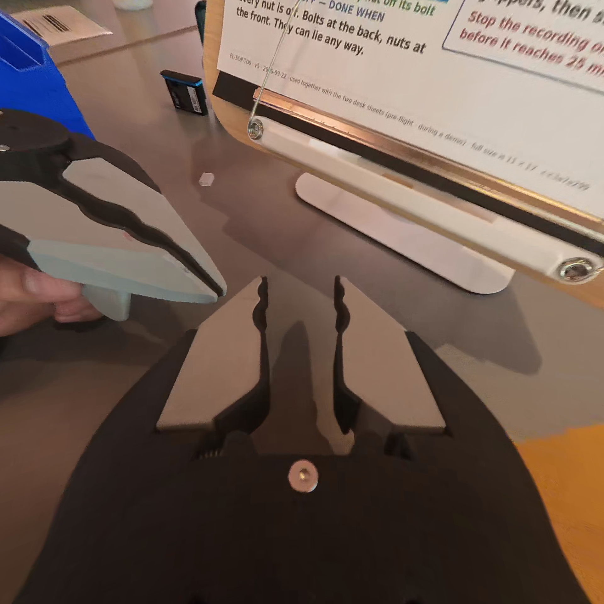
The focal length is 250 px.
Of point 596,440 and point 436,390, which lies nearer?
point 436,390

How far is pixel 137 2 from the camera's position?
1.774 feet

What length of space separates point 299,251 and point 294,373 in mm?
112

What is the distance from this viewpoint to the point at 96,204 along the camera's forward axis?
113 mm

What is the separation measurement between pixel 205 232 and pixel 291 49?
0.153 m

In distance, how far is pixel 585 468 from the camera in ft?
0.338

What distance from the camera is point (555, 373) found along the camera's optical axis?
0.600 ft

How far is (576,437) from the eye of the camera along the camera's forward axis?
11.4cm

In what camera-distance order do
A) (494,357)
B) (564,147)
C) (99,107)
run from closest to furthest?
1. (564,147)
2. (494,357)
3. (99,107)

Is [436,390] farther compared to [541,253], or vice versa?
[541,253]

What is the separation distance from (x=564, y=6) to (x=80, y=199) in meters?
0.218

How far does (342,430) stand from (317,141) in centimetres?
17.7

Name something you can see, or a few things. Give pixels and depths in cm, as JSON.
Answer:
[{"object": "white stand", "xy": [402, 209], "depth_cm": 14.1}, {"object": "blue bin", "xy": [29, 78], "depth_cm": 20.5}]

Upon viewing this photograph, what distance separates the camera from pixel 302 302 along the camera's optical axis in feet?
0.687

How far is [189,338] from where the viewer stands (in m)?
0.089

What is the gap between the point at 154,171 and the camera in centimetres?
28.9

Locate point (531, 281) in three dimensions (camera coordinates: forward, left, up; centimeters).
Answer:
(22.3, -20.2, 1.8)

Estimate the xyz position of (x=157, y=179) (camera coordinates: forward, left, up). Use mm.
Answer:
(283, 161, 137)
